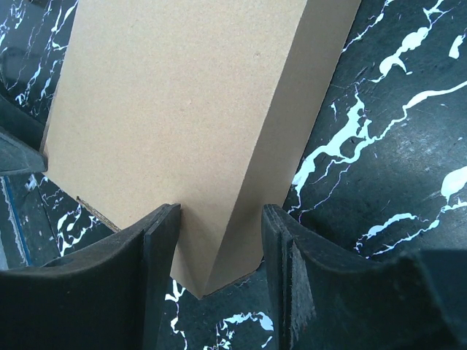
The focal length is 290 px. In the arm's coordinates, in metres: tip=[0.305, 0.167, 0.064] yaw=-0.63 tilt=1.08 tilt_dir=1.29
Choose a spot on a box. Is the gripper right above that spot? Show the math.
Box: pixel (187, 103)
Spot straight below the gripper: (218, 209)
Offset right in the picture ≈ -0.009 m
Offset up in the picture ≈ 0.054 m
Picture right, in the arm's axes = (cos(yaw), sin(yaw)) = (cos(-0.63), sin(-0.63)) = (0.808, -0.589)
Picture up, in the arm's axes = (-sin(yaw), cos(yaw)) = (0.589, 0.808)
Move = offset right · picture right + offset up · picture up = -0.009 · (0.808, -0.589) + 0.054 · (0.589, 0.808) = (0.025, 0.049) m
Goal = tip + move = (0.305, 0.167) + (0.025, 0.049) = (0.330, 0.216) m
Distance to move = √(0.025² + 0.049²) = 0.055 m
Lined up (within 0.02 m)? 0.055 ≥ 0.02, so no
